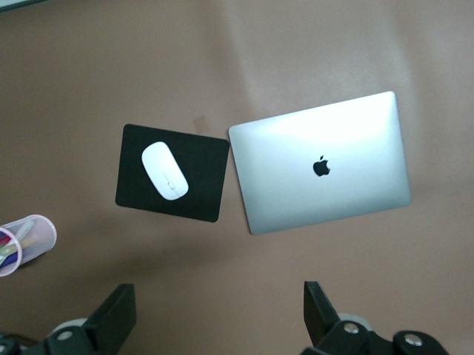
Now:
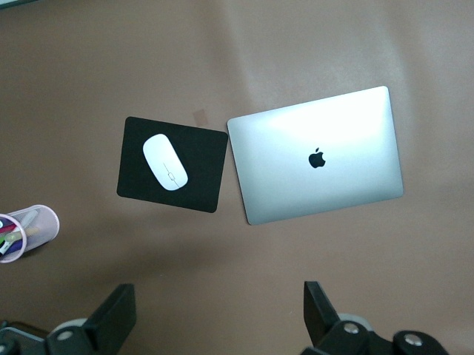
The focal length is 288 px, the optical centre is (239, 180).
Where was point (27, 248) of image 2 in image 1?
[23, 260]
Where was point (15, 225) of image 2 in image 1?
[9, 238]
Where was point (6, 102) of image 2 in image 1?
[0, 109]
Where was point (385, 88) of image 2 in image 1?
[392, 93]
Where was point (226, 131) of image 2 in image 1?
[227, 138]
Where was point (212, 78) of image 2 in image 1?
[212, 84]
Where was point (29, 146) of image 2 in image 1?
[25, 154]
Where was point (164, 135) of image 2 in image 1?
[163, 143]
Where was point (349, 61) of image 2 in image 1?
[354, 65]
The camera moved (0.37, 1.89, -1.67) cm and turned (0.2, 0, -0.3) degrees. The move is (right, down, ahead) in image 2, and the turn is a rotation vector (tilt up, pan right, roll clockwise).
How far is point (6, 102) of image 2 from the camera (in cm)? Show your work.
In image 1: (0, 109)
Lens distortion: small
Corrected for the turn = (0, 109) rotated by (-0.2, 0, 0.3) degrees = (1, 109)
Disparity in y = 109 - 102 = 7 px, too small to triangulate
Depth ≈ 57.6 cm
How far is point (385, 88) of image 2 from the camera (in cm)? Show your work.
In image 1: (392, 93)
Lens distortion: small
Corrected for the turn = (392, 93) rotated by (-0.2, 0, 0.3) degrees = (392, 95)
Disparity in x = 392 - 385 = 7 px, too small to triangulate
Depth ≈ 52.1 cm
